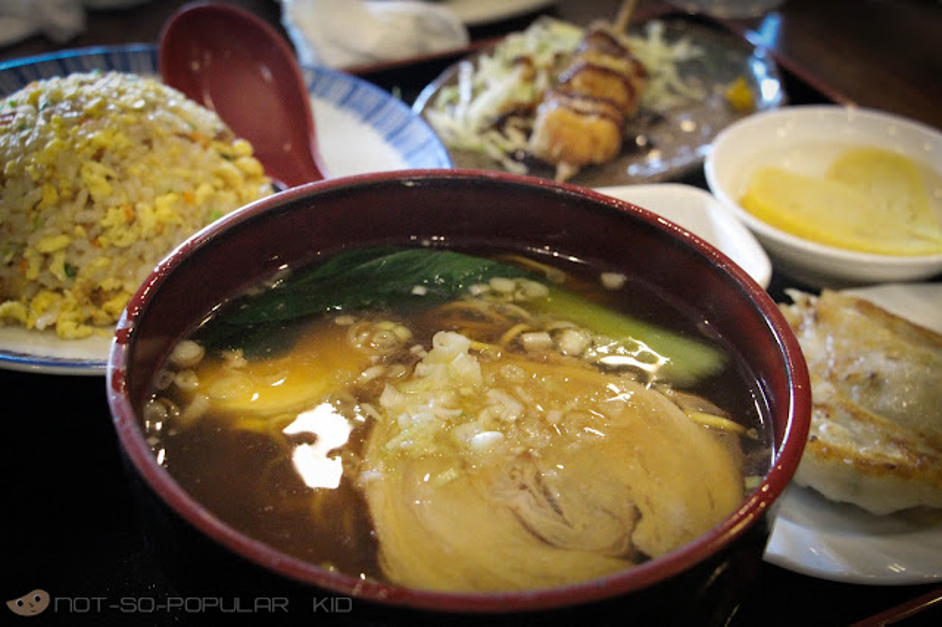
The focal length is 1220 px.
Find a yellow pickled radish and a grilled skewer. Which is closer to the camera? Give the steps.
Yellow pickled radish: pixel (851, 205), depth ≈ 42.6 cm
Grilled skewer: pixel (589, 103), depth ≈ 47.6 cm
Comparison: 42.6 < 47.6
Closer: yellow pickled radish
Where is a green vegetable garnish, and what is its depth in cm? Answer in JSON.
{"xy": [437, 287], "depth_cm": 30.9}
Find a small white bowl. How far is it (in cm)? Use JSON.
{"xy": [699, 221], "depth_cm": 34.6}
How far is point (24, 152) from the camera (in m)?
0.35
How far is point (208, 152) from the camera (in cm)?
37.4
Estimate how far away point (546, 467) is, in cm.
26.6
